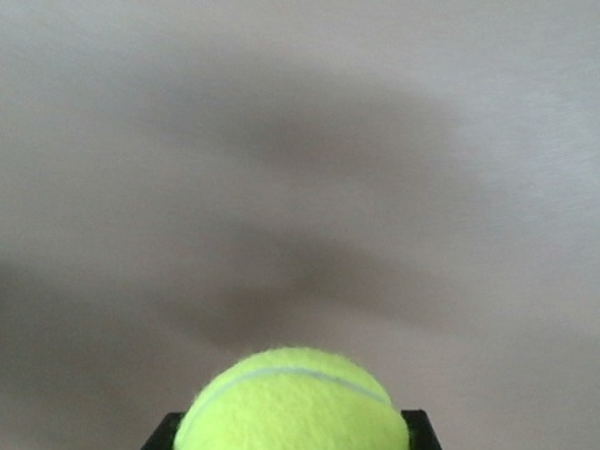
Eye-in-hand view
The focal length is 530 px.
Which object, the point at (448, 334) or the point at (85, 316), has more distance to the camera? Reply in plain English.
The point at (85, 316).

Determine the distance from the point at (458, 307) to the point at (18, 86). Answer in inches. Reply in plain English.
Best guess: 10.5 inches.

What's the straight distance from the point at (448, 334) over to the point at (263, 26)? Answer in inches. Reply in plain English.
Roughly 7.1 inches in a straight line.

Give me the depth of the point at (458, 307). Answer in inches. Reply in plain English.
Somewhere near 10.4 inches.

